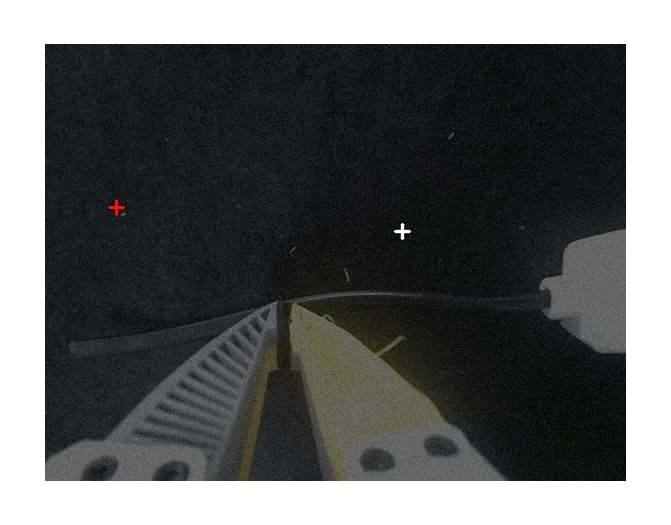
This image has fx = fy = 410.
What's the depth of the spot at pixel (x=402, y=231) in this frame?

Close to 11.4 cm.

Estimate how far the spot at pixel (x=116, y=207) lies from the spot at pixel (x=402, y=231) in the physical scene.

My estimate is 7.8 cm.

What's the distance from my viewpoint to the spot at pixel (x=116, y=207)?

That's 11.2 cm.

